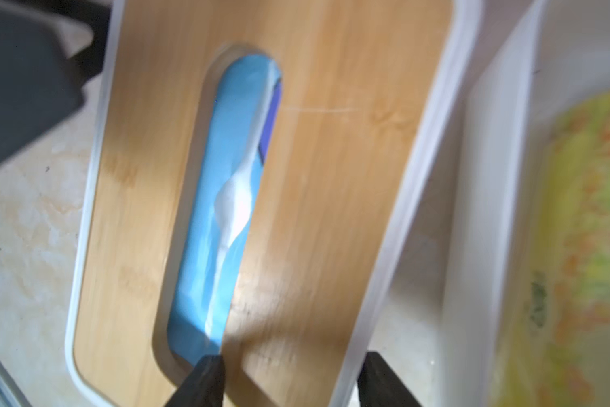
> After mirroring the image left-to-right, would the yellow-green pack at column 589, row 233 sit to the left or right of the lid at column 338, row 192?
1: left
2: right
1: left
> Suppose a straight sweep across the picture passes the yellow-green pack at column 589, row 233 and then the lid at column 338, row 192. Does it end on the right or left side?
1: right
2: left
2: left
